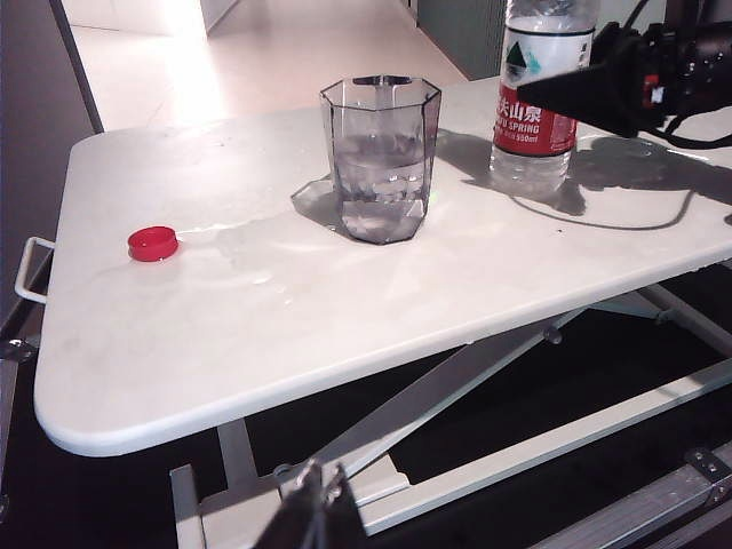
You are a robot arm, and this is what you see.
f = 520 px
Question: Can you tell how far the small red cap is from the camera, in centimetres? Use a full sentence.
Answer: The small red cap is at a depth of 37.9 cm.

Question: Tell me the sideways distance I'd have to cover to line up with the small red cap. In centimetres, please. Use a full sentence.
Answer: The lateral shift required before the jaws line up with the small red cap is 15.6 cm to the left.

